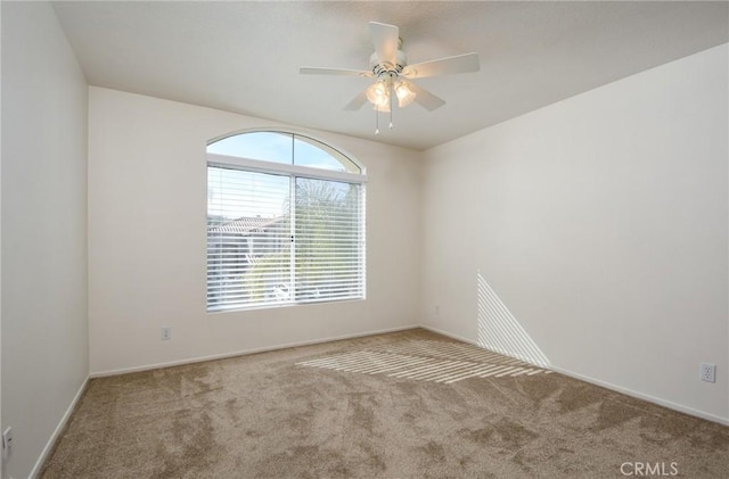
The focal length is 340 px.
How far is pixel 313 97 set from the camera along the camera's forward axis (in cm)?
312

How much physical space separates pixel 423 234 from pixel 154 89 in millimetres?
3479

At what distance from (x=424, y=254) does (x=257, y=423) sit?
3.16 metres

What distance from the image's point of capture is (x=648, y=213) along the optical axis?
2.59 metres

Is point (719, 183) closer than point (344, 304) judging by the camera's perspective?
Yes

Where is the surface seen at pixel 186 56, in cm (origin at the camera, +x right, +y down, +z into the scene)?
(-130, -134, 247)

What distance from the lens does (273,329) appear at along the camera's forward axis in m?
3.77

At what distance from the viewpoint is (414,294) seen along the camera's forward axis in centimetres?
481

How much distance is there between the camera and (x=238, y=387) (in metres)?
2.76

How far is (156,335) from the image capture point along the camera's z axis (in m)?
3.17

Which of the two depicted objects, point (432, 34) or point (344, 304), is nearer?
point (432, 34)

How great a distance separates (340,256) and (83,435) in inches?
111

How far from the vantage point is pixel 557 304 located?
318 cm

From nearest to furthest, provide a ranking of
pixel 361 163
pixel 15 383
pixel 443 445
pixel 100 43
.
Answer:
pixel 15 383, pixel 443 445, pixel 100 43, pixel 361 163

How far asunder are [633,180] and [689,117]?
0.51 metres

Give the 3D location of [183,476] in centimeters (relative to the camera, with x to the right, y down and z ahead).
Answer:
(-91, 119, 170)

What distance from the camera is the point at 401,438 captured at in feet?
6.67

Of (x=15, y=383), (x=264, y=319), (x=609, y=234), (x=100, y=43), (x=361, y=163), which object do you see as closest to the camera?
(x=15, y=383)

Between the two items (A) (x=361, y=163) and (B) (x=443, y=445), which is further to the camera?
(A) (x=361, y=163)

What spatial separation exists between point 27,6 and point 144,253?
77.1 inches

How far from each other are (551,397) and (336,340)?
234 centimetres

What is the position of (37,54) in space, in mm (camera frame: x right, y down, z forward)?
(-1743, -988, 1806)

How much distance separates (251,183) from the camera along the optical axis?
372cm
